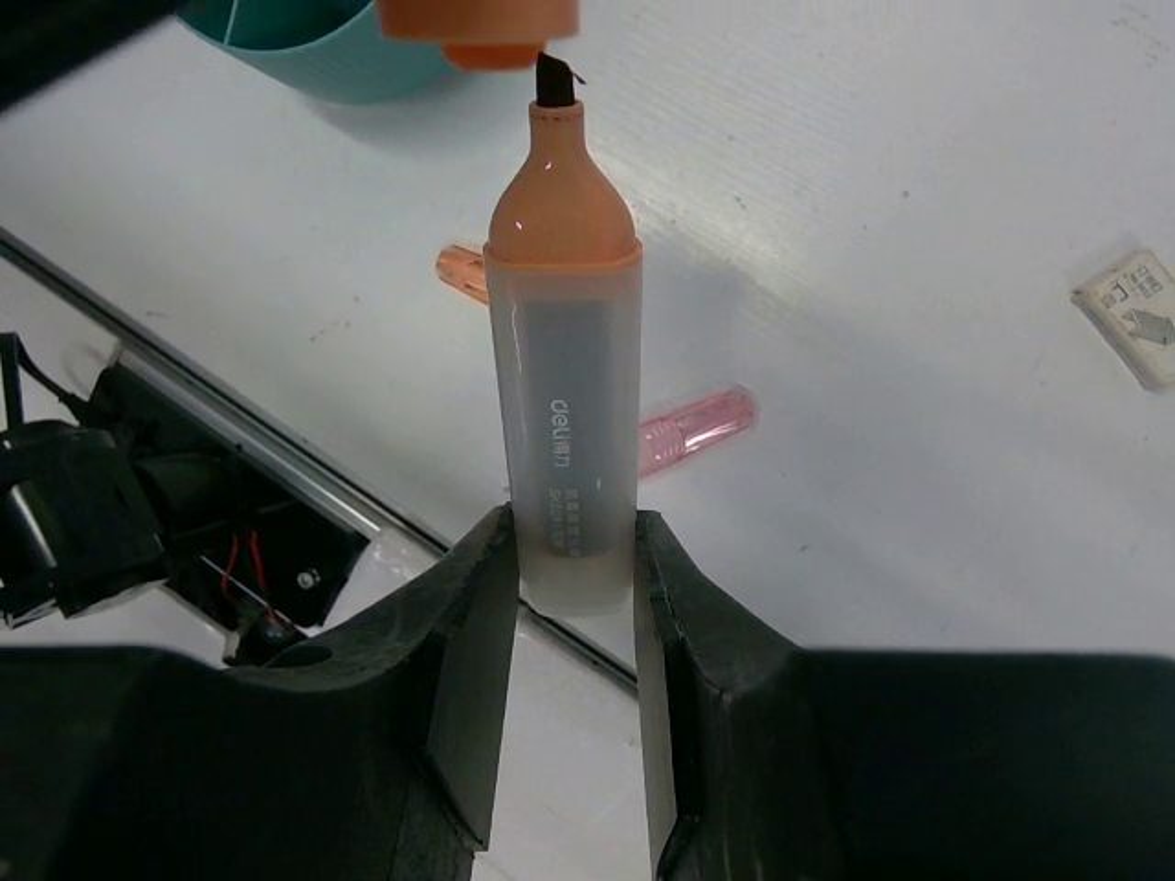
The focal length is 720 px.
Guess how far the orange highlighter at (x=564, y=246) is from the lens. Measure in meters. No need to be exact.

0.10

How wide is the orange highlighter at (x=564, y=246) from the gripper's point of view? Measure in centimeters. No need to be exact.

2

